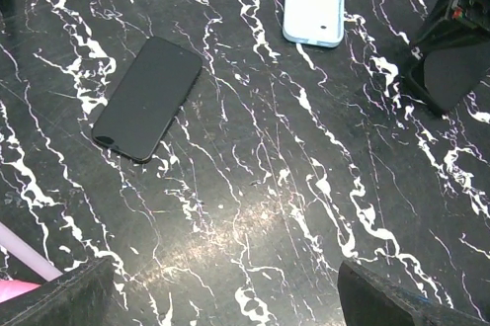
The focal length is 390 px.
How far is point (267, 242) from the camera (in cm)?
42.0
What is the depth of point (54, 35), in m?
0.442
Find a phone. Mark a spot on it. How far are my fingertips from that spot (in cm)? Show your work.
Where the fingertips would meet: at (225, 269), depth: about 14.9 cm
Phone: at (139, 113), depth: about 42.9 cm
Forward = object depth - fingertip depth = 42.9 - 14.9 = 28.0 cm
Right of the fingertips: about -9.8 cm
Down from the fingertips: about -13.9 cm
Total distance = sqrt(forward^2 + right^2 + down^2) = sqrt(28.0^2 + (-9.8)^2 + (-13.9)^2) = 32.8 cm
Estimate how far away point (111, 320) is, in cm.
38.2
